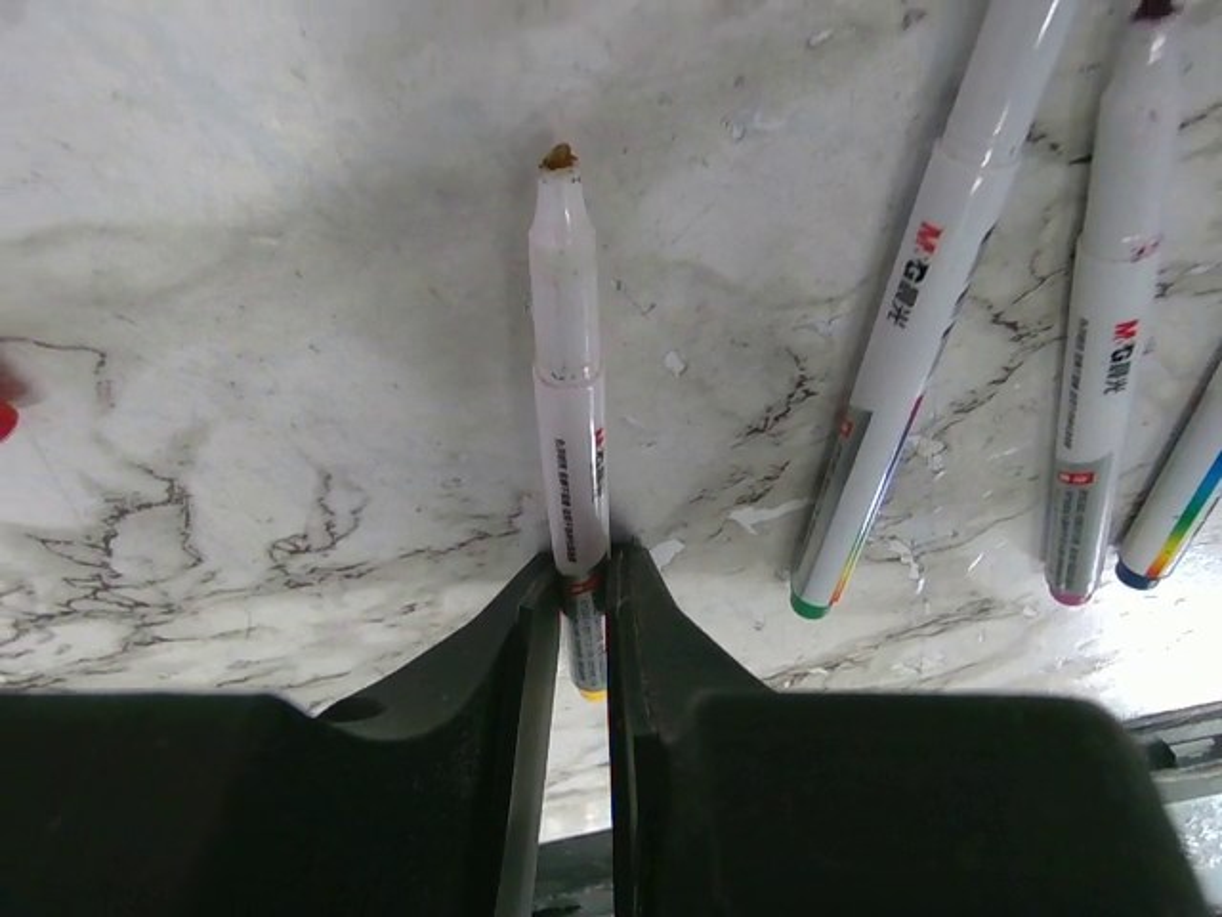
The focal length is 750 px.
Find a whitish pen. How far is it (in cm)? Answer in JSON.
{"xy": [569, 383], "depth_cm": 10.7}
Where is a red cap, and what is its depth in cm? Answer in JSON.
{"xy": [6, 411], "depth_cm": 10.0}
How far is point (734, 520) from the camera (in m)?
0.145
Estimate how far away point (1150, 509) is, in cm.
15.0
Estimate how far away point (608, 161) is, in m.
0.088
